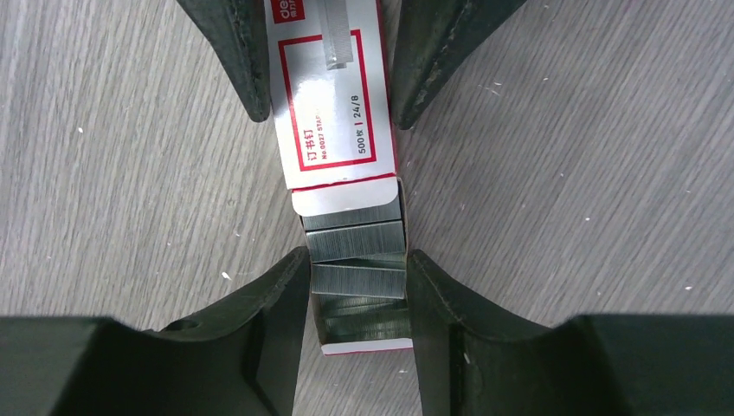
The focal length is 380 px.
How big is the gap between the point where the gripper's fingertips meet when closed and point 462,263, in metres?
0.043

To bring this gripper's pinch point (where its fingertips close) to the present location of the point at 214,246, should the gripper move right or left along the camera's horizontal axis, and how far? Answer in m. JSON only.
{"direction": "left", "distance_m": 0.057}

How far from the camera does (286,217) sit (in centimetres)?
14.8

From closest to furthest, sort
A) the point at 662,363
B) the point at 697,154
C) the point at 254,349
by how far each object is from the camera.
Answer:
1. the point at 662,363
2. the point at 254,349
3. the point at 697,154

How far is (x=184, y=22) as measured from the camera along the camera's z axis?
131mm

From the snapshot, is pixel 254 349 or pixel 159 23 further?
pixel 159 23

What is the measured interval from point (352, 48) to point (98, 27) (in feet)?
0.306

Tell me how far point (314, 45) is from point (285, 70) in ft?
0.040

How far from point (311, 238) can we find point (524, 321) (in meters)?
0.081

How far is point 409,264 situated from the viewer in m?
0.133

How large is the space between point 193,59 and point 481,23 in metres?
0.103

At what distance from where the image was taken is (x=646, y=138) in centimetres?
13.6

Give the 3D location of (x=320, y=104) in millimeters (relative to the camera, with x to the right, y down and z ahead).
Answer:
(-14, -35, 123)

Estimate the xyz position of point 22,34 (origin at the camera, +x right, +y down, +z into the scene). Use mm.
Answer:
(-123, -64, 134)

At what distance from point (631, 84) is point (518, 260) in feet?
0.245

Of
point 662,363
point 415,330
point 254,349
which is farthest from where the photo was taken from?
point 415,330

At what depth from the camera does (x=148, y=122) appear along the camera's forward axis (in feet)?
0.460

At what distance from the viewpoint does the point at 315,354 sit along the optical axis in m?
0.162

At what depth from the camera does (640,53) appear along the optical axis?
0.129 m

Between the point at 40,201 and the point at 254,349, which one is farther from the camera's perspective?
the point at 40,201

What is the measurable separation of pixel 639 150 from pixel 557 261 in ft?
0.165

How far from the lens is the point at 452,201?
0.144 meters

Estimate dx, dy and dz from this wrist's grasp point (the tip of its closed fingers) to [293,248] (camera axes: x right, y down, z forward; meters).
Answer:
(-0.025, -0.004, 0.001)

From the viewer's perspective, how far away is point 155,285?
0.515 ft

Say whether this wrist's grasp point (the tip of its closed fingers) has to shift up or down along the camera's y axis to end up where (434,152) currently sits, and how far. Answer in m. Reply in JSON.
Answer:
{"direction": "up", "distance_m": 0.040}

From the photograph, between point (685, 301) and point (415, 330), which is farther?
point (685, 301)

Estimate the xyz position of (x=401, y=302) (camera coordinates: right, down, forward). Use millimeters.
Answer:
(15, 36, 148)
